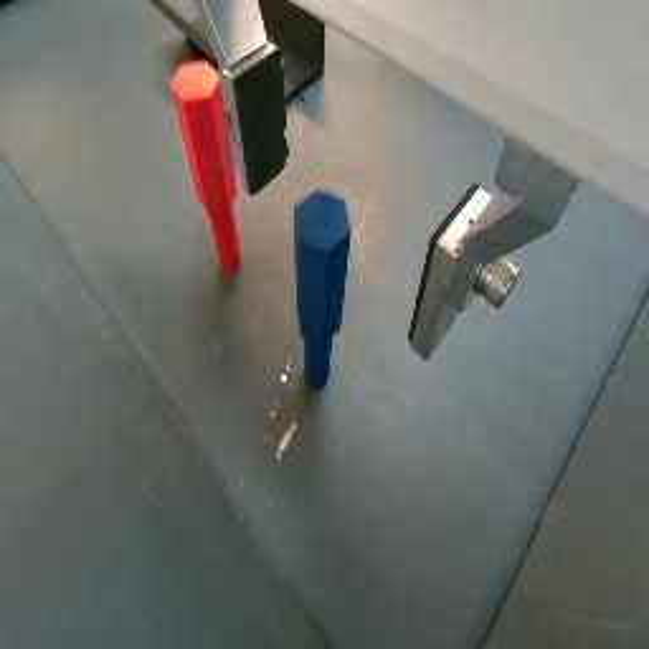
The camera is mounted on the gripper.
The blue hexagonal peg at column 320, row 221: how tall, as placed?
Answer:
101 mm.
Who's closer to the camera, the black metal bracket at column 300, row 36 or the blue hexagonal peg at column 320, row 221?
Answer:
The blue hexagonal peg.
